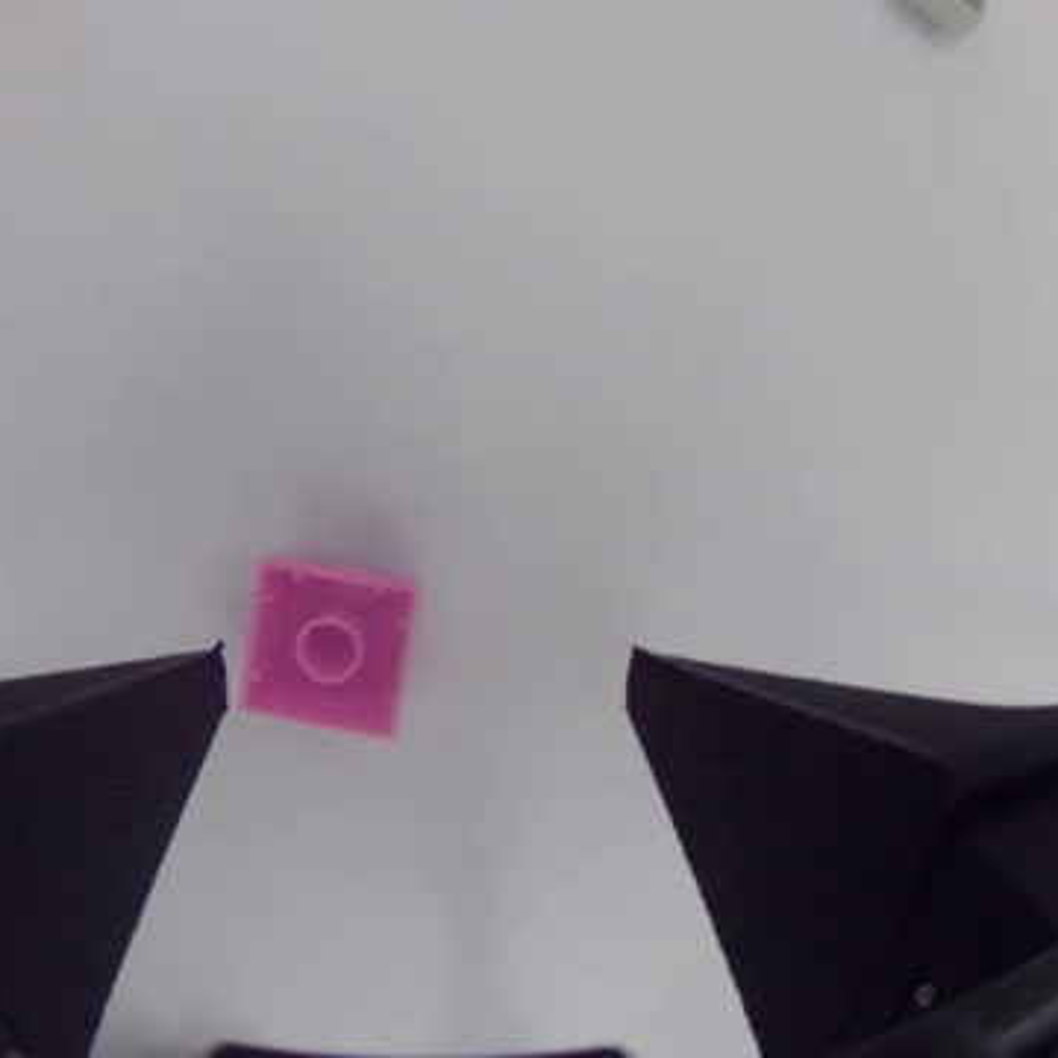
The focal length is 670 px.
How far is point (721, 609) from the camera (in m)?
0.147
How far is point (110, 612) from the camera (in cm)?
14.7
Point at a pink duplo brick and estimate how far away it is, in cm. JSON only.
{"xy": [333, 615], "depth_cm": 12.5}
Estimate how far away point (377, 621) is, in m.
0.125
